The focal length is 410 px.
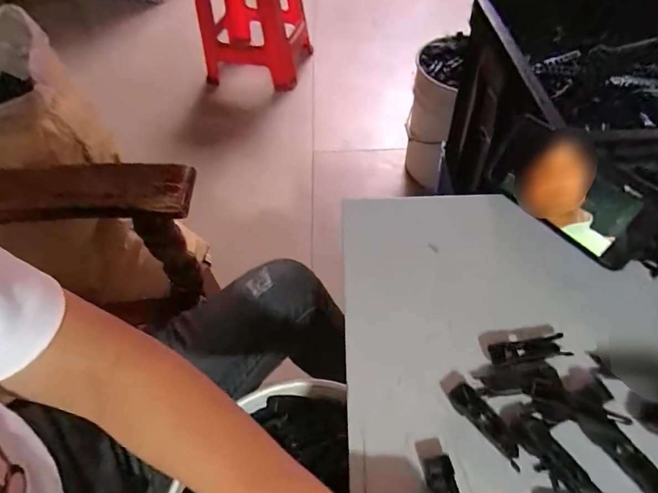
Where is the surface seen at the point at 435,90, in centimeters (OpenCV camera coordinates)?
(26.6, -38.8, 102.0)

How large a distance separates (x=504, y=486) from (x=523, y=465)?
0.78 inches

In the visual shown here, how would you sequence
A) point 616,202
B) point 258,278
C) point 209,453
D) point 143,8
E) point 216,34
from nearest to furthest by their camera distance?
point 209,453, point 616,202, point 258,278, point 216,34, point 143,8

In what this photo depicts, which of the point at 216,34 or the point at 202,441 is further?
the point at 216,34

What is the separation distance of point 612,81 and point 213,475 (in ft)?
2.163

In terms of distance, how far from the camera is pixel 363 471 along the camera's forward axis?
28.5cm

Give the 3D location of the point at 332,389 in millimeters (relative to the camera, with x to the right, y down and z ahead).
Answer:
(5, 190, 536)

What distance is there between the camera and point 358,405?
31.0 centimetres

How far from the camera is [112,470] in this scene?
15.88 inches

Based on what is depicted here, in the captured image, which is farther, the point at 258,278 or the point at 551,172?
the point at 258,278

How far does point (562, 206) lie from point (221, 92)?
1.781 meters

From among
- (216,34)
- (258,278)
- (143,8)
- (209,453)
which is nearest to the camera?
(209,453)

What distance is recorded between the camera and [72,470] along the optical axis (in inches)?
15.37

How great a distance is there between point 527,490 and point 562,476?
0.027 meters

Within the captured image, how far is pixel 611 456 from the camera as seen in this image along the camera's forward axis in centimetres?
27.6

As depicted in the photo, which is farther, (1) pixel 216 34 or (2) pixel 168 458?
(1) pixel 216 34

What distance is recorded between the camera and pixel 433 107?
3.554 feet

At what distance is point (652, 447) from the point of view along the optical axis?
10.62 inches

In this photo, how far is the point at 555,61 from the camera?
59.6 centimetres

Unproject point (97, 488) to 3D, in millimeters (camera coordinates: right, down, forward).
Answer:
(-217, 229, 391)

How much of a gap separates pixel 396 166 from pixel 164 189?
3.210 feet

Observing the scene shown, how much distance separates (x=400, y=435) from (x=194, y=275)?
456mm

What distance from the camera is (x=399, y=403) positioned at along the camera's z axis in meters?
0.314
